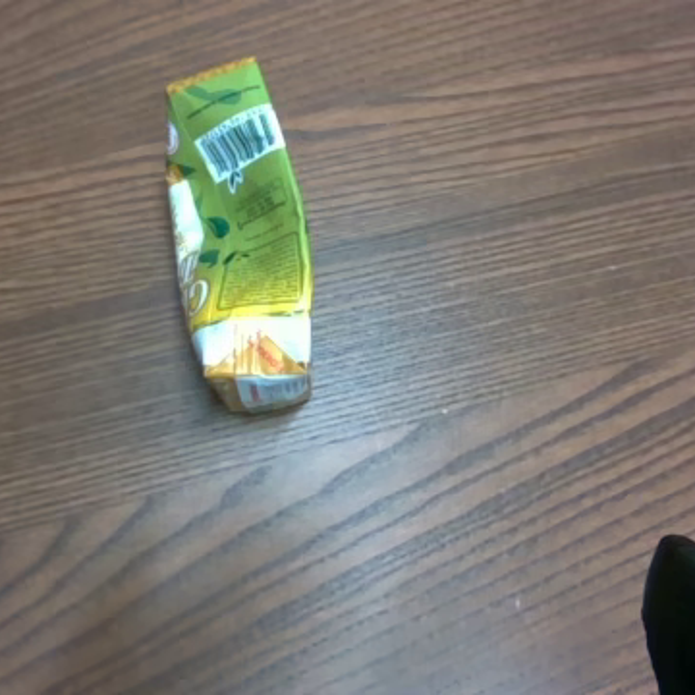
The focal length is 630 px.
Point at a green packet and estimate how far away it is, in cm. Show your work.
Location: (236, 203)
Edges: (221, 65), (261, 411)
Size in the image = √((261 − 221)² + (411 − 65)²) = 348 px
Actual size ≈ 13.6 cm
Distance from the camera = focal length × actual size / size in the image = 630 × 13.6 / 348 = 24.6 cm
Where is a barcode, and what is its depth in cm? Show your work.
Location: (246, 136)
Edges: (208, 168), (277, 122)
Size in the image = √((277 − 208)² + (168 − 122)²) = 83 px
Actual size ≈ 3.2 cm
Distance from the camera = focal length × actual size / size in the image = 630 × 3.2 / 83 = 24.3 cm
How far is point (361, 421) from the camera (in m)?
0.27
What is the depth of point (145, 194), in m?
0.30
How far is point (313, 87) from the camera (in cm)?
31.9
